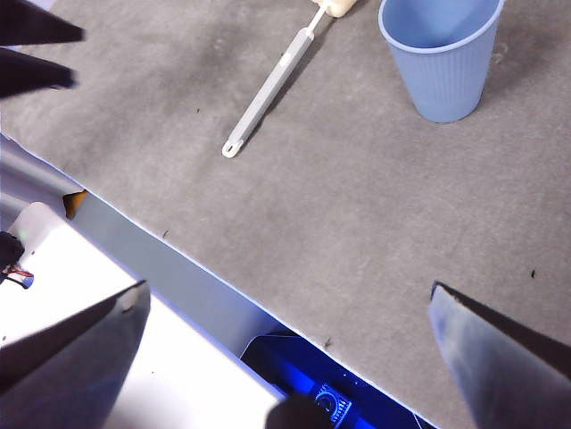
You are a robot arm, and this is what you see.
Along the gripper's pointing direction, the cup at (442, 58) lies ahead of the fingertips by 0.177 m.
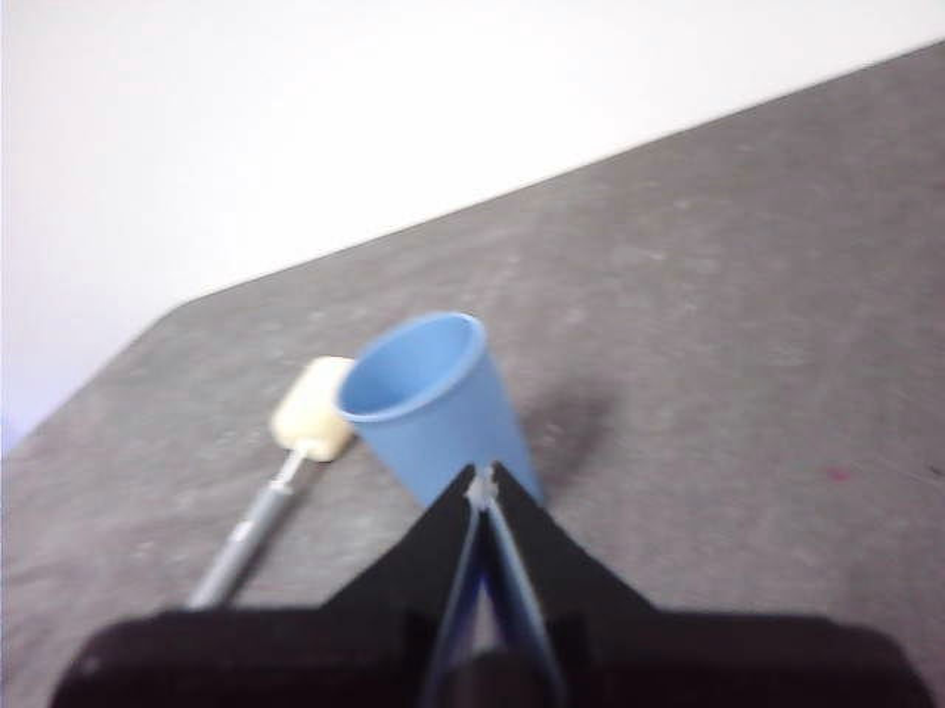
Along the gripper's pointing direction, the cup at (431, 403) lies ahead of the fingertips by 0.148 m.
